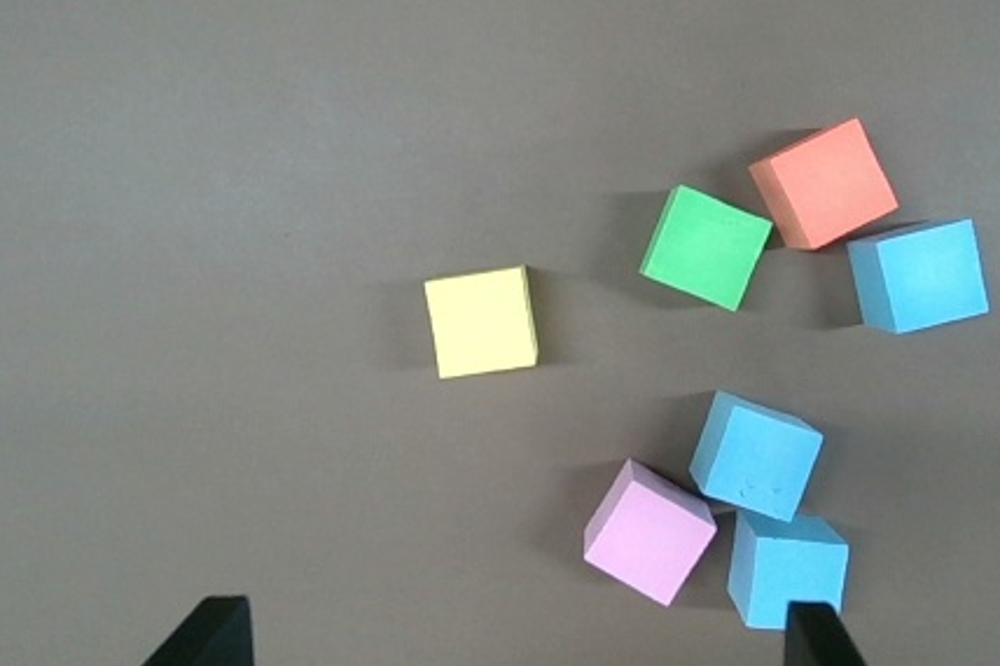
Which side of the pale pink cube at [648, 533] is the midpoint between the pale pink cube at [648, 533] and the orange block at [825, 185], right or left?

Right.

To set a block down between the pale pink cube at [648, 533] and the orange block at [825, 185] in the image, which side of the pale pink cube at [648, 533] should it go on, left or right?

Right.

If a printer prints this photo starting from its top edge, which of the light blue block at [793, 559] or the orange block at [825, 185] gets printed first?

The orange block.

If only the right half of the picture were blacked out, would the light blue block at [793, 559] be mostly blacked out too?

Yes.

